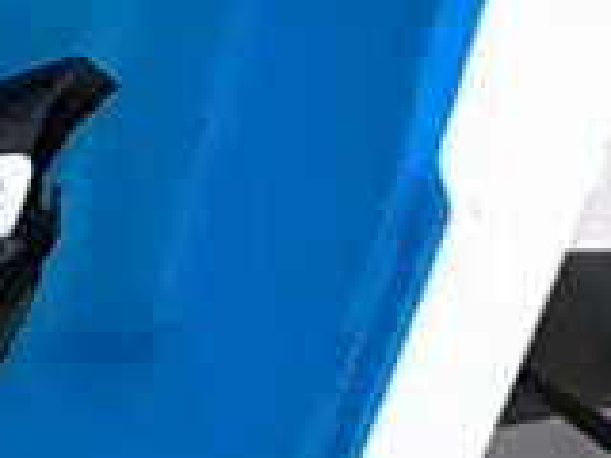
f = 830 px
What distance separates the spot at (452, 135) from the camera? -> 324 millimetres
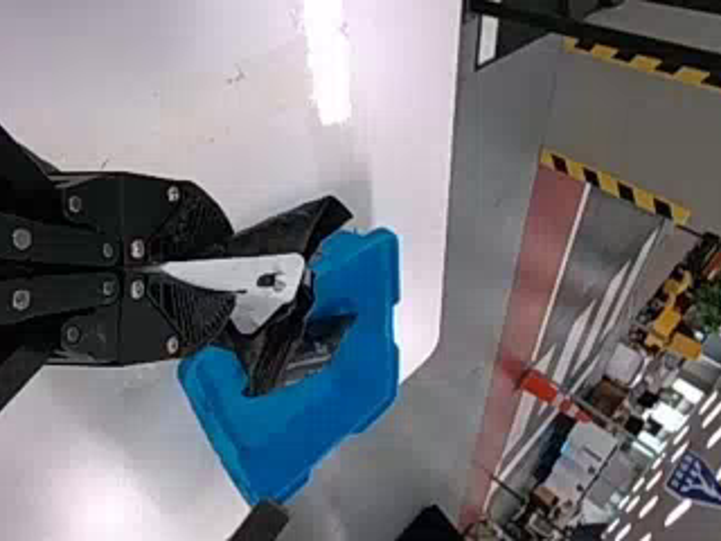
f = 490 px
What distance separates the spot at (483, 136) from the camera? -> 2164 millimetres
